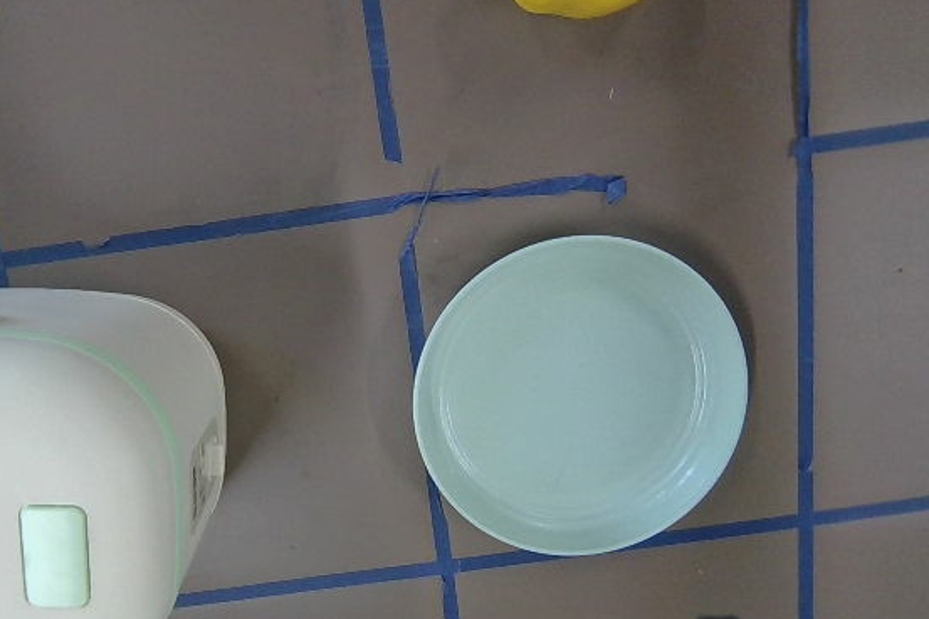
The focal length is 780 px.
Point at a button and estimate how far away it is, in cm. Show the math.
Pixel: (52, 529)
Opposite edges: (21, 557), (87, 554)
Apparent size = sqrt((87 - 21)**2 + (557 - 554)**2) = 66 px
Physical size ~ 2.6 cm
Depth = focal length * physical size / apparent size = 780 * 2.6 / 66 = 30.7 cm
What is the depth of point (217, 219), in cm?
46.1
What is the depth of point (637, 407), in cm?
48.5
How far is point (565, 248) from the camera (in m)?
0.45
